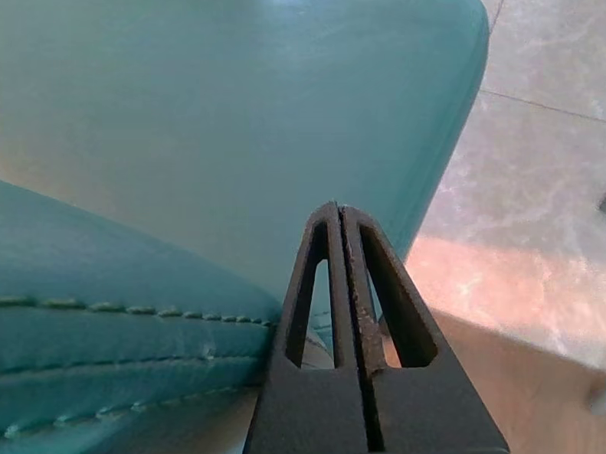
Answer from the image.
(1) Work out whether point (171, 56) or point (564, 14) is the more distant one.
Solution: Point (564, 14)
(2) Quick one: how much further out is point (452, 53) than point (298, 204) in cm?
Solution: 6.2 cm
(3) Say how far point (132, 14) is from point (135, 72). In cm, please.
Solution: 5.3 cm
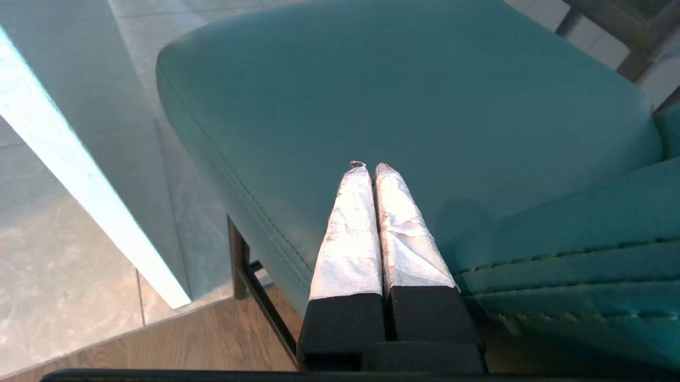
(4) Work out whether point (226, 324) or point (380, 127) is the more distant one.
Solution: Point (226, 324)
(5) Quick one: how much further out is point (232, 310) than point (409, 261) in cm?
Solution: 66.4 cm
(6) Say how far point (335, 328) is from point (409, 261). In cm, please.
Solution: 2.7 cm
